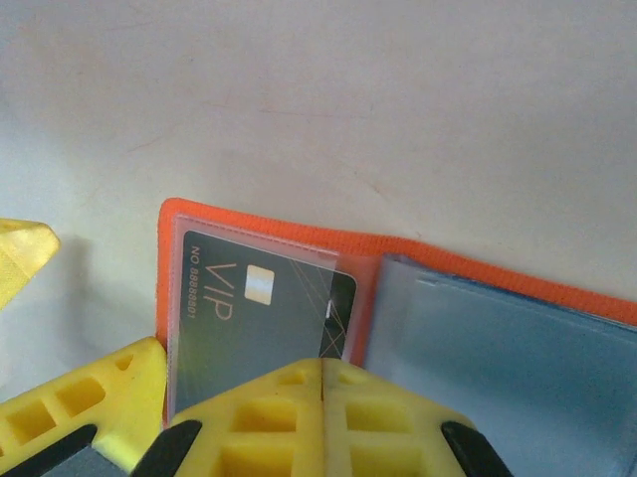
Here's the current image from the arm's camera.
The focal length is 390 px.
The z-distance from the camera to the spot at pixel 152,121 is 15.5 cm.
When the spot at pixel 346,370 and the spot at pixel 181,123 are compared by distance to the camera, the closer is the spot at pixel 346,370.
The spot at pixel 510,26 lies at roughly 8.7 cm from the camera.
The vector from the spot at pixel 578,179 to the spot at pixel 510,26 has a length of 3.8 cm.
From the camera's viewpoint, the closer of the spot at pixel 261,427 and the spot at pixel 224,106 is the spot at pixel 261,427.
